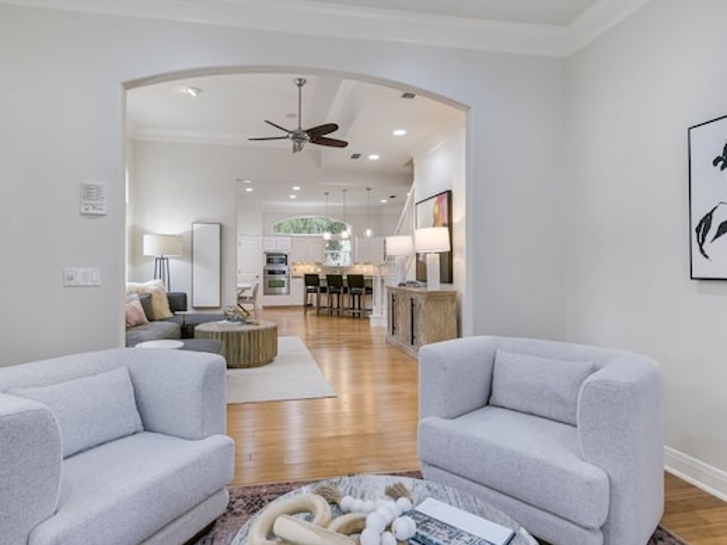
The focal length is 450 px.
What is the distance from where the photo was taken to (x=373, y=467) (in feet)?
9.14

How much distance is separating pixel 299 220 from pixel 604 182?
10969 mm

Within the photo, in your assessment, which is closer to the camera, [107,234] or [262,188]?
[107,234]

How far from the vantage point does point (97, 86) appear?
272 cm

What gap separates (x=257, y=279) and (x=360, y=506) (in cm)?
1108

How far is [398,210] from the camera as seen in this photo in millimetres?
13167

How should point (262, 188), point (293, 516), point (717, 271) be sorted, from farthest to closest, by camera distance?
1. point (262, 188)
2. point (717, 271)
3. point (293, 516)

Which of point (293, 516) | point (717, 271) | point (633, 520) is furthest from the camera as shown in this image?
point (717, 271)

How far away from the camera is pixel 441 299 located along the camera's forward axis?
215 inches

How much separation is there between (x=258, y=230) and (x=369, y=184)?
208 inches

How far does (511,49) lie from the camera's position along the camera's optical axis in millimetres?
3425

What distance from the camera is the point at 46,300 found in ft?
8.68

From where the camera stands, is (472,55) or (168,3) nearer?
(168,3)

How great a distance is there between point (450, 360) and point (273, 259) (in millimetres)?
10908

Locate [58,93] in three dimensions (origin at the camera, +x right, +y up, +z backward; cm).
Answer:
(-188, 110, -266)

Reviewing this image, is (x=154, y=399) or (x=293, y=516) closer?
(x=293, y=516)

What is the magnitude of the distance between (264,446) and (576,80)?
352cm

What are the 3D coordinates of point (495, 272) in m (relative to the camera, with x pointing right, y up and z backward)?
(0.98, 0.00, -3.38)

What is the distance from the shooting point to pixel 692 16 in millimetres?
2572

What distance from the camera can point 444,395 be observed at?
2.36 meters

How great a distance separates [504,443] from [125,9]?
3.33m

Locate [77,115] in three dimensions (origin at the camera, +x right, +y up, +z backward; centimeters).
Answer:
(-178, 97, -269)

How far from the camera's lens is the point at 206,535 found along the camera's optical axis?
2012mm
